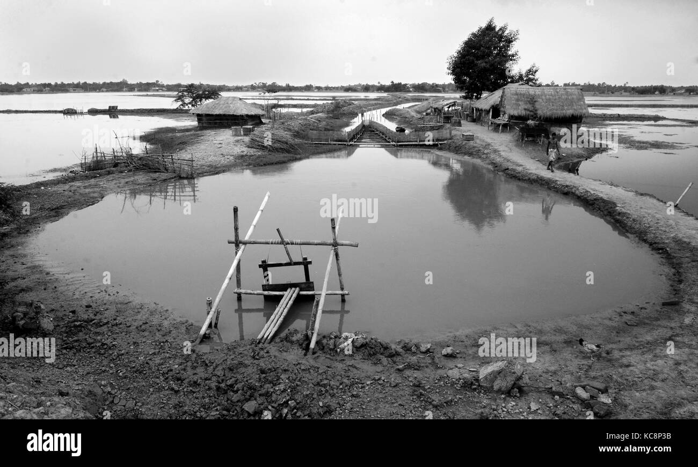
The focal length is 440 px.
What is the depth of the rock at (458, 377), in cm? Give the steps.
Endpoints: (446, 373), (473, 379)
Actual size ~ 31.1 cm
Apparent size = sqrt((473 - 446)**2 + (379 - 373)**2) = 28 px
Distance from the camera = focal length * actual size / apparent size = 440 * 31.1 / 28 = 488.7 cm
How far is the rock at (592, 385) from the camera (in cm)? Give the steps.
Endpoints: (576, 384), (607, 391)
Actual size ~ 34.8 cm
Apparent size = sqrt((607 - 576)**2 + (391 - 384)**2) = 32 px
Distance from the camera = focal length * actual size / apparent size = 440 * 34.8 / 32 = 478.5 cm
